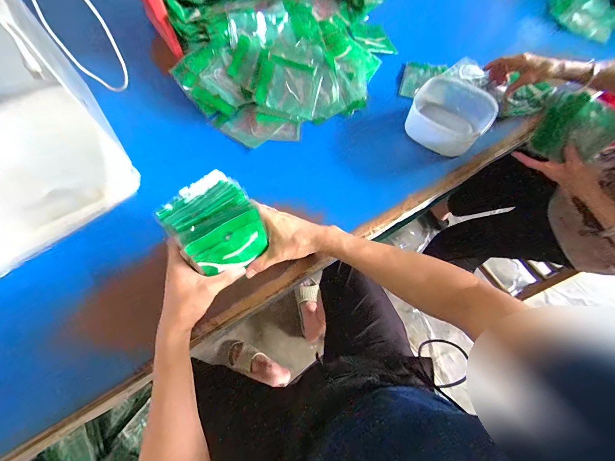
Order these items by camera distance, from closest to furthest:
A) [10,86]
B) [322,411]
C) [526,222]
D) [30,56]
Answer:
[30,56] < [322,411] < [10,86] < [526,222]

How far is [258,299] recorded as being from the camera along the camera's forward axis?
46.1cm

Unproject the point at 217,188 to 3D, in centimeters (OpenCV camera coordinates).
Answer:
(-12.7, -5.9, 39.1)

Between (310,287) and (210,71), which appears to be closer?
(210,71)

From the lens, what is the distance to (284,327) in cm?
110.9

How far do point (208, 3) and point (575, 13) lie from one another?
1.189m

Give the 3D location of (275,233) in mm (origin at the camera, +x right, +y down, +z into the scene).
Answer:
(-50, 5, 434)

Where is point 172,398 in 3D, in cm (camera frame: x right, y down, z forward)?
(-16.6, 20.7, 34.6)

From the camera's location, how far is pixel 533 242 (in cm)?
73.9

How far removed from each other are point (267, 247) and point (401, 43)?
1898 millimetres

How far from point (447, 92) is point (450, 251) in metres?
0.608

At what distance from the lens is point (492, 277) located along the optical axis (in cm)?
101.9

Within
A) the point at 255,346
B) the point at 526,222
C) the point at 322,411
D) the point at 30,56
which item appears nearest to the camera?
the point at 30,56

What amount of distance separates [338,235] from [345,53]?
1.660 ft

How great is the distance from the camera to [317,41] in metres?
0.648

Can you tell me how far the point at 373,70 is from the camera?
67.5cm

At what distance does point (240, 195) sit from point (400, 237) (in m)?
1.049

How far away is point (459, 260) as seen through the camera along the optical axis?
101.4 cm

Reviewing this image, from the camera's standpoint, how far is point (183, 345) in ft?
1.266

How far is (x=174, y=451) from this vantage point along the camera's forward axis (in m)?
0.320

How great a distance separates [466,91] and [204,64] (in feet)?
1.949

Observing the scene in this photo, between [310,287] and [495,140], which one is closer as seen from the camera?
[495,140]

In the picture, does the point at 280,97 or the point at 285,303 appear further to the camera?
the point at 285,303
